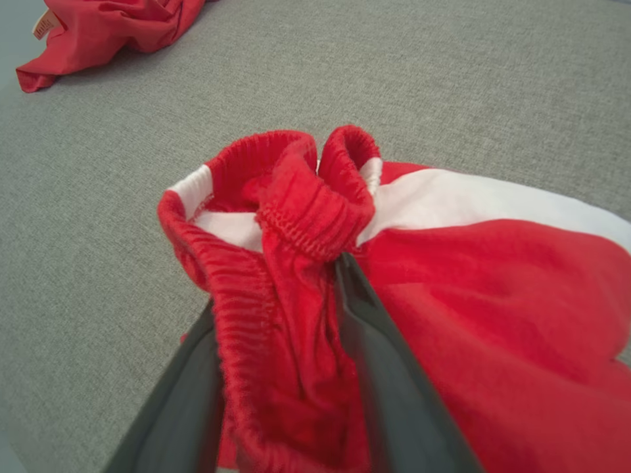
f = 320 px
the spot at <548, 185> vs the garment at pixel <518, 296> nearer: the garment at pixel <518, 296>
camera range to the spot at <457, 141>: 17.0 cm
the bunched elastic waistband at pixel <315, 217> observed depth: 9.8 cm
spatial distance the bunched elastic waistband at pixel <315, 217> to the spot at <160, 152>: 15.6 cm
